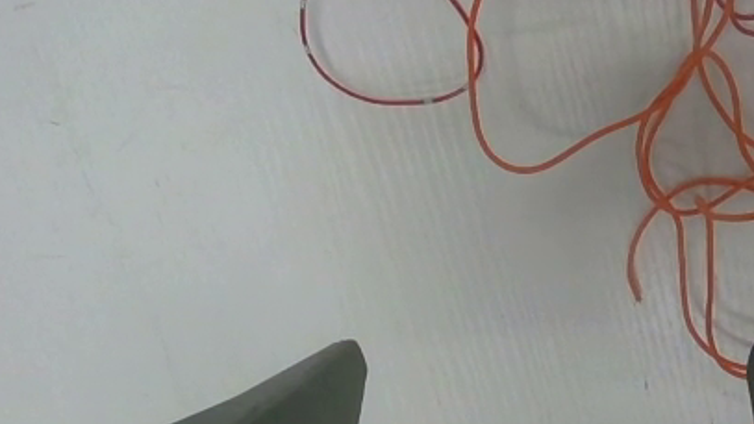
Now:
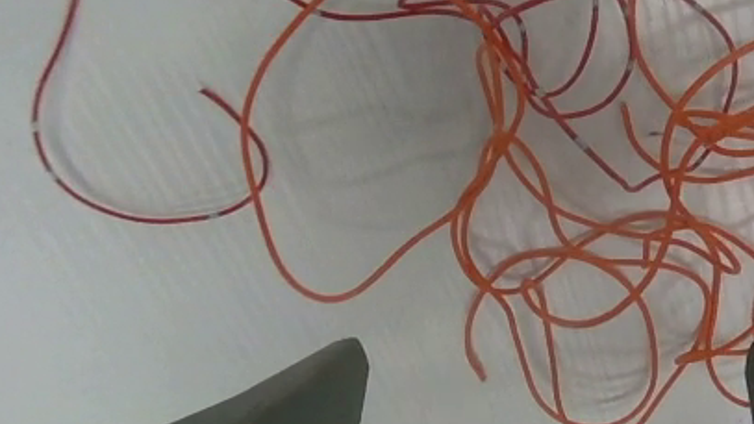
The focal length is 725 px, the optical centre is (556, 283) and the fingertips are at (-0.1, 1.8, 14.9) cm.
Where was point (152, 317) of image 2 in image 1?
[357, 191]
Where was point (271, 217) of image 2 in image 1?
[479, 108]
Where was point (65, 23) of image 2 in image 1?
out of view
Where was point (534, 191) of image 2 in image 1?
[724, 115]
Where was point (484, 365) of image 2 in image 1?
[641, 286]
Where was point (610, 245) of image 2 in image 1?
out of view
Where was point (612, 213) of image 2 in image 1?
out of view
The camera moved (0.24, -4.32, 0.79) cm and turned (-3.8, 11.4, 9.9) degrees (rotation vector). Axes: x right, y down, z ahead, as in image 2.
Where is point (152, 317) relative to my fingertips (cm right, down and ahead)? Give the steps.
In image 1: (357, 191)
Lens distortion: small
With the camera's turn undone = (357, 191) rotated by (3.8, -11.4, -9.9) degrees = (169, 184)
Disparity in y = 184 - 317 = -133 px
Pixels from centre = 184 - 283 = -99 px
Depth = (focal length * move down - pixels from centre * move ahead) / disparity = (725 * (-4.32) - (-99) * 0.79) / (-133) = (-3132 - (-78.21)) / (-133) = -3053.79 / (-133) = 23.0 cm
Right of the camera = (x - centre x) * depth / focal length = (152 - 556) * 23.0 / 725 = -12.8 cm
Down from the camera = (y - centre y) * depth / focal length = (317 - 283) * 23.0 / 725 = 1.1 cm
From the fingertips = (right, down, depth) - fingertips = (-12.8, 1.1, 23.0) - (-0.1, 1.8, 14.9) = (-12.7, -0.7, 8.1) cm
Between the fingers? no
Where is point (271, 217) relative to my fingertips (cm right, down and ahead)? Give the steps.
In image 1: (479, 108)
Lens distortion: small
With the camera's turn undone = (479, 108) rotated by (3.8, -11.4, -9.9) degrees = (290, 77)
Disparity in y = 77 - 217 = -140 px
Pixels from centre = 77 - 283 = -206 px
Depth = (focal length * move down - pixels from centre * move ahead) / disparity = (725 * (-4.32) - (-206) * 0.79) / (-140) = (-3132 - (-162.74)) / (-140) = -2969.26 / (-140) = 21.2 cm
Right of the camera = (x - centre x) * depth / focal length = (271 - 556) * 21.2 / 725 = -8.3 cm
Down from the camera = (y - centre y) * depth / focal length = (217 - 283) * 21.2 / 725 = -1.9 cm
From the fingertips = (right, down, depth) - fingertips = (-8.3, -1.9, 21.2) - (-0.1, 1.8, 14.9) = (-8.2, -3.7, 6.3) cm
Between the fingers? no
